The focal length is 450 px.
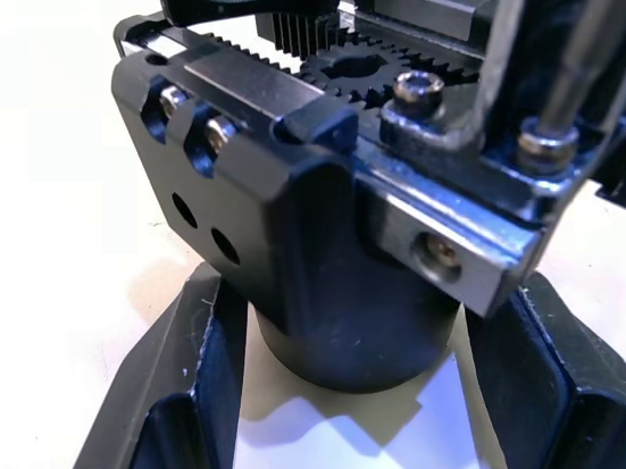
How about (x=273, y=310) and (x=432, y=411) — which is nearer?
(x=273, y=310)

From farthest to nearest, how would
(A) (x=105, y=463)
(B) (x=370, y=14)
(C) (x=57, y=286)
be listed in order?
(C) (x=57, y=286) → (B) (x=370, y=14) → (A) (x=105, y=463)

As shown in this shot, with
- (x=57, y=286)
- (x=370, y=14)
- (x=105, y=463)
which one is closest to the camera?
(x=105, y=463)

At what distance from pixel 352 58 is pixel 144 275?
7.5 cm

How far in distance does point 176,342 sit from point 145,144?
0.097ft

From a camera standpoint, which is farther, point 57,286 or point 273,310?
point 57,286

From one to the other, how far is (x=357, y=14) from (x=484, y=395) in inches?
2.71

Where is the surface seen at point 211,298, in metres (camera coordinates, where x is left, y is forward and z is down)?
(0.016, 0.071, 0.010)

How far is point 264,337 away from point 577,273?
0.079 metres

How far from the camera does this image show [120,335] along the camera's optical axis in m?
0.101

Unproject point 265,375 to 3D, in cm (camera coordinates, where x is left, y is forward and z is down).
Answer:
(1.0, 9.5, 3.0)

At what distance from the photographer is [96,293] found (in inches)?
4.30

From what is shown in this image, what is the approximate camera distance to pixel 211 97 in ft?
0.190

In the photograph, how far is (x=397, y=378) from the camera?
3.52 inches

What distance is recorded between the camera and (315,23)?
7.8 cm

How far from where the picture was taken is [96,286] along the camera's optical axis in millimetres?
111

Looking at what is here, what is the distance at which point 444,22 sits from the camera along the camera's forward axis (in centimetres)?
6.8

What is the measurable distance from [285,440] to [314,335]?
31 millimetres

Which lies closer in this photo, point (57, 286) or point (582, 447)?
point (582, 447)

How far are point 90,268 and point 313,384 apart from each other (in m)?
0.065

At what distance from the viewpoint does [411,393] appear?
9.2 centimetres

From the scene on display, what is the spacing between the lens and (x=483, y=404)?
9.0cm

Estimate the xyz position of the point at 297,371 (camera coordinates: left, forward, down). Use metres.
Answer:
(0.003, 0.091, 0.028)
